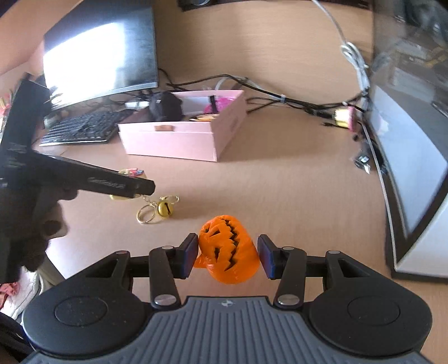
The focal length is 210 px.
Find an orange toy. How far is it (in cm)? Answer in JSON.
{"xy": [229, 254], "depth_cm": 12.0}
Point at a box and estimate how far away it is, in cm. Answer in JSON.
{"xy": [201, 140], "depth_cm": 31.3}
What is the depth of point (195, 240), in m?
0.12
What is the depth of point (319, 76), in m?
0.42
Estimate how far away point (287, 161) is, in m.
0.32
